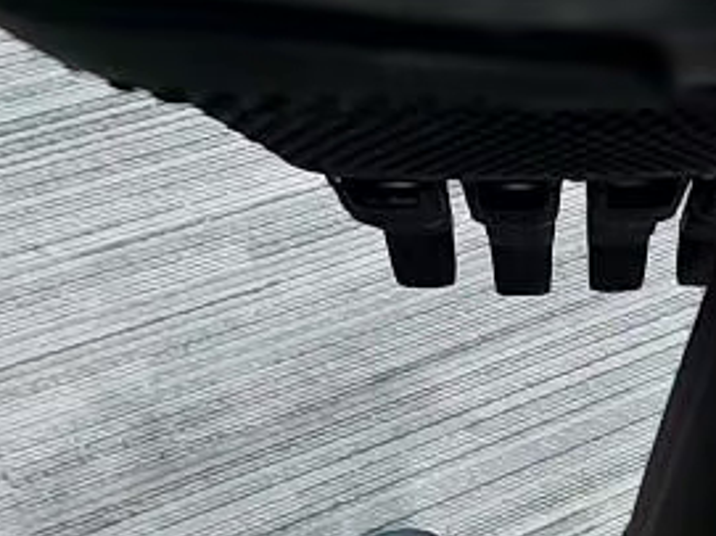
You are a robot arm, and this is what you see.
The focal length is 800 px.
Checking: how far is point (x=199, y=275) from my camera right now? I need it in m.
Roughly 0.640 metres from the viewpoint.
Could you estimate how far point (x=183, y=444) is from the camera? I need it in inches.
The depth is 23.7 inches.
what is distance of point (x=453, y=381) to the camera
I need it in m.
It's roughly 0.603 metres from the lens.
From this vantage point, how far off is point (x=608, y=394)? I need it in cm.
Looks like 58.7 centimetres.
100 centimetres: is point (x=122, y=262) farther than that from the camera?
No.
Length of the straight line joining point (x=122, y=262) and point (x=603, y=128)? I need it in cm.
Around 60.5 centimetres, point to point.
